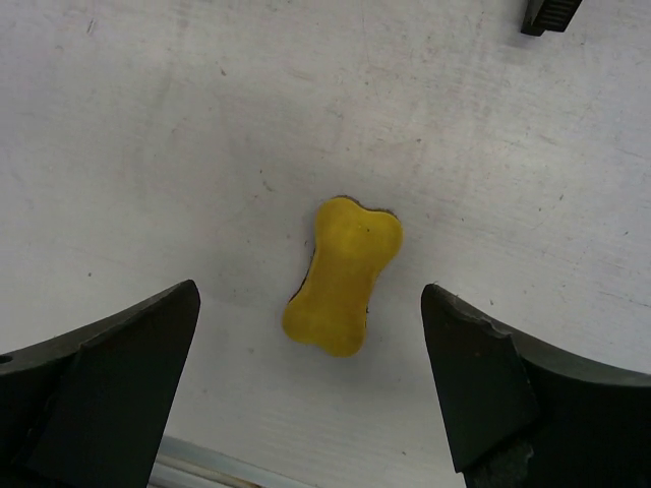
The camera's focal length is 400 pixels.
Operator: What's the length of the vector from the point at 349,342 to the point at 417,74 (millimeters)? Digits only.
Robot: 126
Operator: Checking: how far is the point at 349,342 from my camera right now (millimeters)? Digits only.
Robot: 187
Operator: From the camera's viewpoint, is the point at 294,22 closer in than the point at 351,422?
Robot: yes
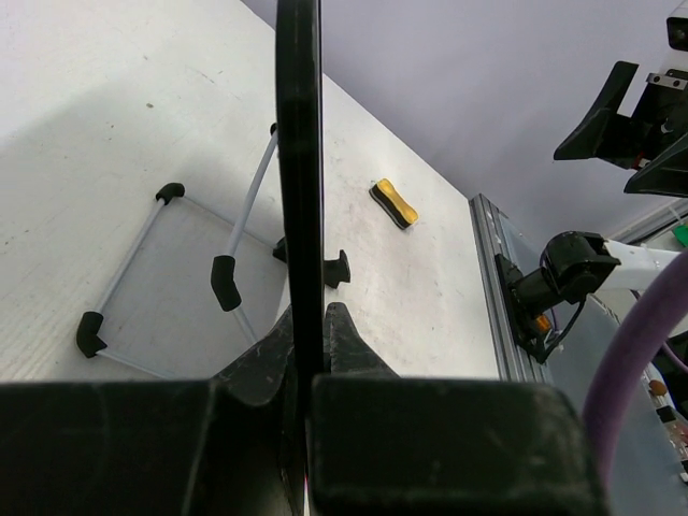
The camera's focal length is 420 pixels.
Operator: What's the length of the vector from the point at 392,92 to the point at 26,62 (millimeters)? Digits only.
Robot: 588
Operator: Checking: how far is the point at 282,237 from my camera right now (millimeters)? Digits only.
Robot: 396
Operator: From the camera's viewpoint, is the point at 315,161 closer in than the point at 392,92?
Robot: yes
